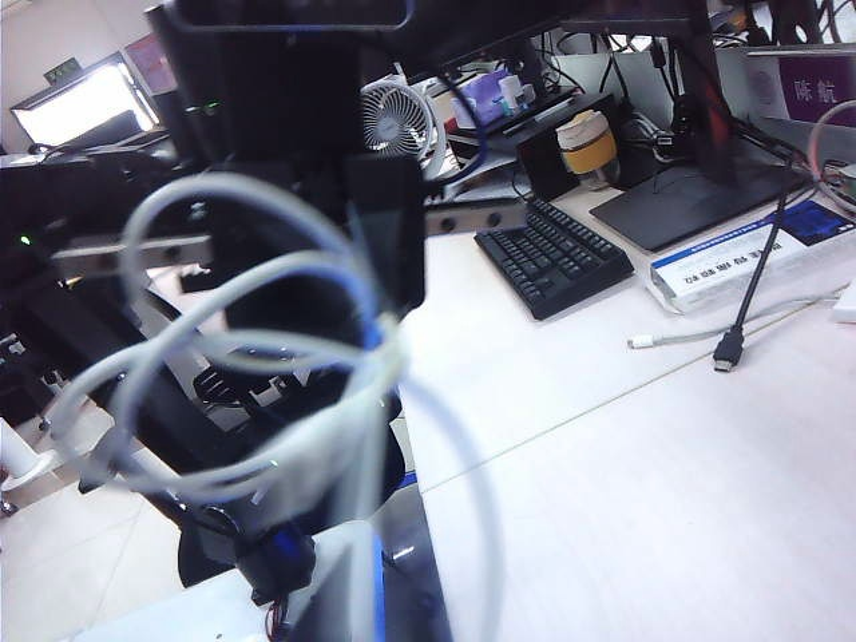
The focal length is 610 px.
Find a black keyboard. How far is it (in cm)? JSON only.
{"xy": [557, 264], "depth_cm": 82.3}
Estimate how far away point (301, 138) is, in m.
0.21
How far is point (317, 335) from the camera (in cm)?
19.4
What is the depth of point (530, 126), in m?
1.19
